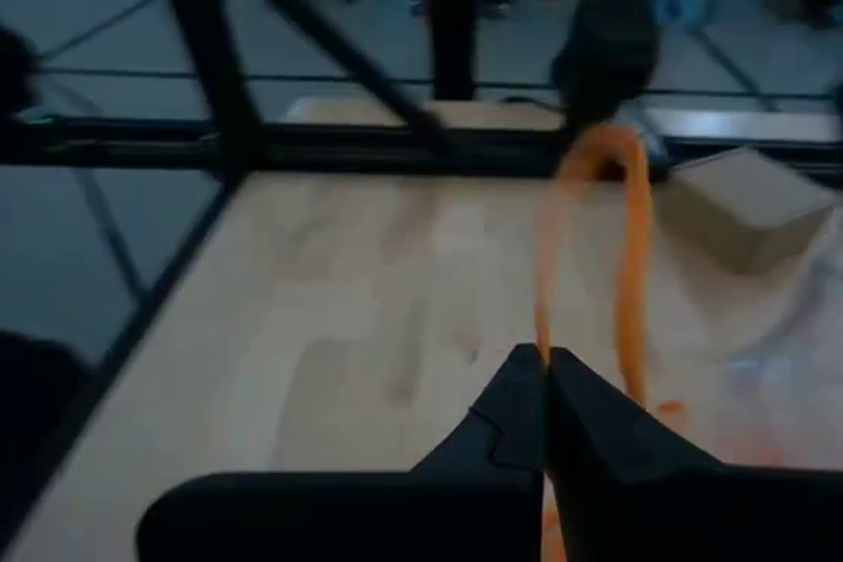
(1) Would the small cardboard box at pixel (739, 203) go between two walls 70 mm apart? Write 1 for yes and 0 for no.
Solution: 0
